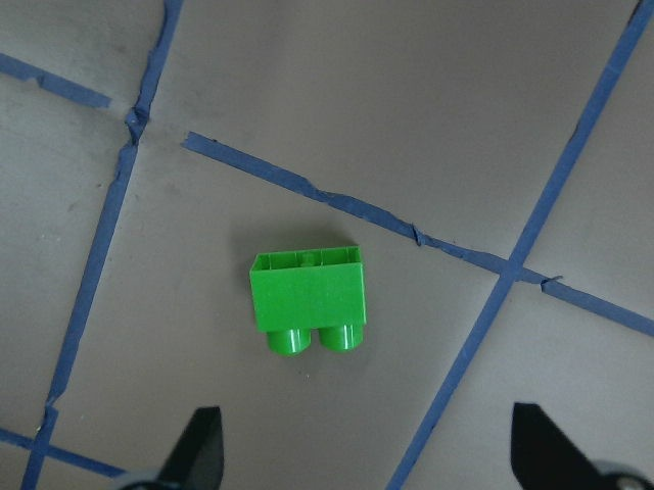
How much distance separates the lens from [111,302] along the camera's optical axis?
0.301 m

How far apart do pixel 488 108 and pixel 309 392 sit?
0.688 ft

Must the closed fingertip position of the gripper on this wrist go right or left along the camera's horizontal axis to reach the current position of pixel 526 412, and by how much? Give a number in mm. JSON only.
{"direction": "right", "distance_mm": 45}

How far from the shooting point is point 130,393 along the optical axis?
318 millimetres

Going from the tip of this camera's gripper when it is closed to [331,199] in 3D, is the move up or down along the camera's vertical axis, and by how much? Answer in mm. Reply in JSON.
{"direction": "up", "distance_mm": 85}

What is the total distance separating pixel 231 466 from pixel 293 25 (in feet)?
0.947

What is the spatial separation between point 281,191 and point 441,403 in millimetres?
177

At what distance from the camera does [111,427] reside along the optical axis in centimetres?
32.6

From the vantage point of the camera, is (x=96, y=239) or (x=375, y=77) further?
(x=96, y=239)

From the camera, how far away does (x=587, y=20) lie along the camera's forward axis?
0.255 metres

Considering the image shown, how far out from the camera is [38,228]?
0.288 m

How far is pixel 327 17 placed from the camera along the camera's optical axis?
25.6cm

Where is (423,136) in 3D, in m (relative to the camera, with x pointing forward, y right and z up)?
(0.272, 0.054, 0.062)

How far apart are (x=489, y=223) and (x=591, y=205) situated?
0.060 meters

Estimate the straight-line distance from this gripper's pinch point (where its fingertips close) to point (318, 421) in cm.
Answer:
17.5

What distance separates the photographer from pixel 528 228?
28.6 cm

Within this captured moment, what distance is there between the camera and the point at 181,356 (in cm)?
31.1

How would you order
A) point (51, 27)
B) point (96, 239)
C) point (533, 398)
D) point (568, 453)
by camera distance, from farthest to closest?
1. point (533, 398)
2. point (96, 239)
3. point (51, 27)
4. point (568, 453)

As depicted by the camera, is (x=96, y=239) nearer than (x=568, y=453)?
No

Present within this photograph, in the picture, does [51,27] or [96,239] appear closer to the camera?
[51,27]

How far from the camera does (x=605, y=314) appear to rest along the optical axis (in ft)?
0.987

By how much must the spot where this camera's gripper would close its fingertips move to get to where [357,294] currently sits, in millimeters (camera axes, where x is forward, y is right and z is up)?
(103, 4, 30)

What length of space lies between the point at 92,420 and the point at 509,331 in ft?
0.936

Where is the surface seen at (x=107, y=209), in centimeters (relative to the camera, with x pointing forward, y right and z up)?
(28.5, -13.3, 2.1)

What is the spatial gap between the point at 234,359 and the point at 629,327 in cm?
25.6

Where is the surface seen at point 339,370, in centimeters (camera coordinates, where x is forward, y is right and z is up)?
(31.3, 0.7, -8.2)

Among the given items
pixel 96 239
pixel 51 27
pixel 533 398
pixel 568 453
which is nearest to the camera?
pixel 568 453
